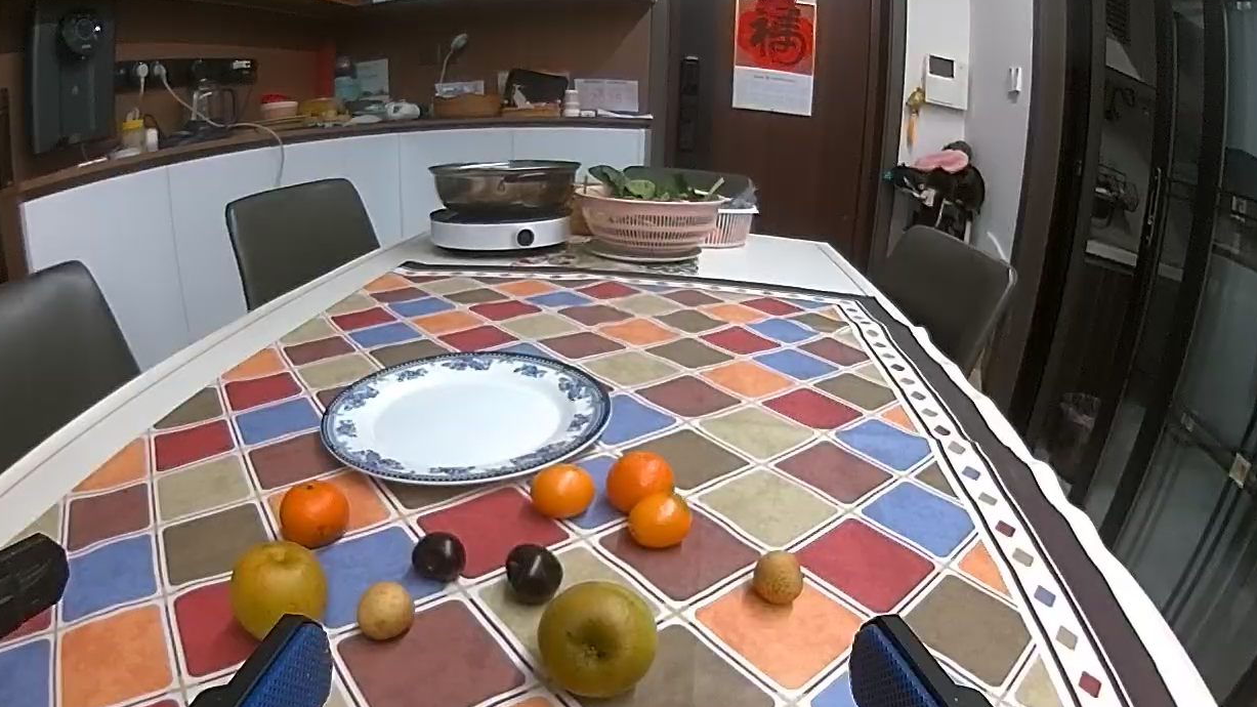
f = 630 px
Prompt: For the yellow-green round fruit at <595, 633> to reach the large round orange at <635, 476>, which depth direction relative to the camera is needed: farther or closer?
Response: farther

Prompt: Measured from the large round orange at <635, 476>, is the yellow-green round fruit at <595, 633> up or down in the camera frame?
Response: down

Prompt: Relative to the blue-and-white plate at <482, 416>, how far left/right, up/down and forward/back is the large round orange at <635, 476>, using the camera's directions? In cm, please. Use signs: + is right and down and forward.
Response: 10.8, 3.7, -11.5

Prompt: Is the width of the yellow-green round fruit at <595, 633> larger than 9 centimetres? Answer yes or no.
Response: no

